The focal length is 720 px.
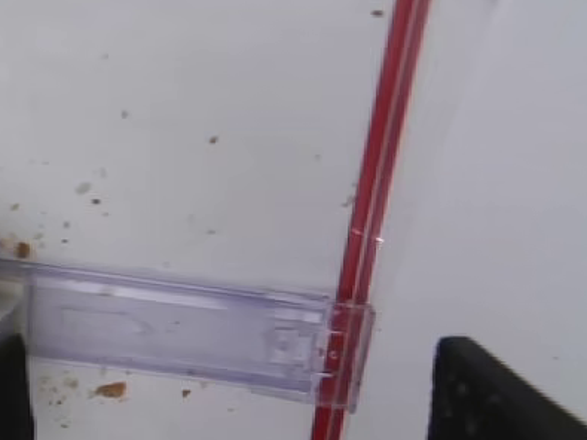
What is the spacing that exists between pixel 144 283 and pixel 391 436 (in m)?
0.10

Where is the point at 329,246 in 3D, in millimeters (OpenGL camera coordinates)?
(12, -9, -241)

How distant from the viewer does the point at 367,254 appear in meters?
0.24

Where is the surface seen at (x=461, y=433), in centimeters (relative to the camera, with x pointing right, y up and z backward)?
(2.4, -3.1, -10.9)

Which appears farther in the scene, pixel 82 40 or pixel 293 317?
pixel 293 317

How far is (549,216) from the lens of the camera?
0.788 ft

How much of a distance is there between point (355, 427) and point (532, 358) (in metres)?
0.06

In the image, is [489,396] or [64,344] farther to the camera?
[64,344]

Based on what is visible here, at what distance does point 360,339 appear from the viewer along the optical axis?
25.2 centimetres

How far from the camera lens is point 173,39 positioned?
8.61 inches

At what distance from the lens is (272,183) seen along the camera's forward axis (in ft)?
0.77

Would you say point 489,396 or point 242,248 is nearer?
point 489,396

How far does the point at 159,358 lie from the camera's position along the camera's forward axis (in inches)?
9.94

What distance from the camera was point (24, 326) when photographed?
0.795 feet

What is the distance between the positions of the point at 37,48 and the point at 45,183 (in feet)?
0.14

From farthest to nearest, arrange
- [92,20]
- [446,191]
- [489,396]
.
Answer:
[446,191]
[92,20]
[489,396]

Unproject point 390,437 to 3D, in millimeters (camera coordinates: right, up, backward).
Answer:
(34, -77, -264)

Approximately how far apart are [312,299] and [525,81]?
3.78 inches

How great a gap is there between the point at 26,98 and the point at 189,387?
4.47 inches

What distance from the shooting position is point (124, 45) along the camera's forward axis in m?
0.22

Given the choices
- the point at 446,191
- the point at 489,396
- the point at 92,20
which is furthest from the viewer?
the point at 446,191

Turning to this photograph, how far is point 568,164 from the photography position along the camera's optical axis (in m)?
0.23

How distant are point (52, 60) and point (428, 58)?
0.12 metres
